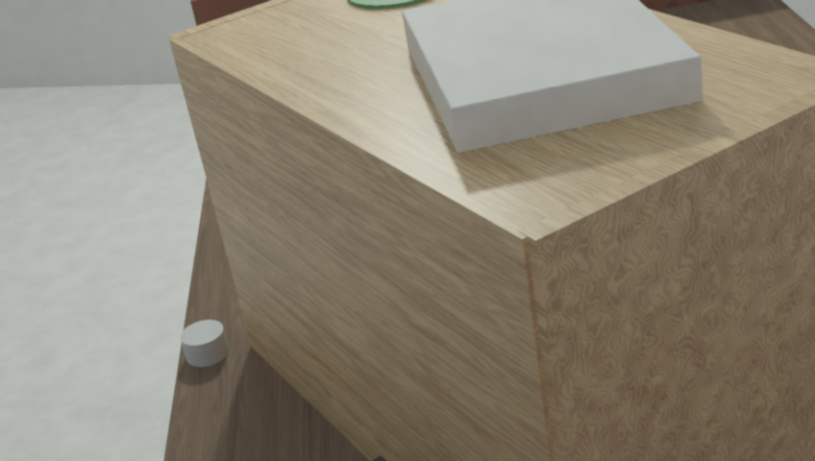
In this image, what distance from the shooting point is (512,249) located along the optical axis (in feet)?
2.17

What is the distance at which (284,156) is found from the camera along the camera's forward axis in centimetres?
90.9

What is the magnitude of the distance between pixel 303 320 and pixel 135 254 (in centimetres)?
197.9

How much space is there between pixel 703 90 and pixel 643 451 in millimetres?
237

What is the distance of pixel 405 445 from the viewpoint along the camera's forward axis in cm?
93.2

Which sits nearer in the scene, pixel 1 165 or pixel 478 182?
pixel 478 182

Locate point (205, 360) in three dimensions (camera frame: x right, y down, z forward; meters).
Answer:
(-0.201, 0.129, 1.181)

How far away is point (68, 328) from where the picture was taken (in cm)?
266.3

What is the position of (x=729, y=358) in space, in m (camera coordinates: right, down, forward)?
(0.210, 0.084, 0.776)

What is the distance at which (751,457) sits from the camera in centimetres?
82.9

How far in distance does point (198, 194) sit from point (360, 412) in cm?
224.2

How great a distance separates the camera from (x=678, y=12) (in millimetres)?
1819

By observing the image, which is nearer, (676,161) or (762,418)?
(676,161)

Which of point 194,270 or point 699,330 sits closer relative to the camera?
point 699,330

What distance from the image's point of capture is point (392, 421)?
3.066 feet

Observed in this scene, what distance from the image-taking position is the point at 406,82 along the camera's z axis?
870 millimetres

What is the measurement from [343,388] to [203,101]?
0.900ft
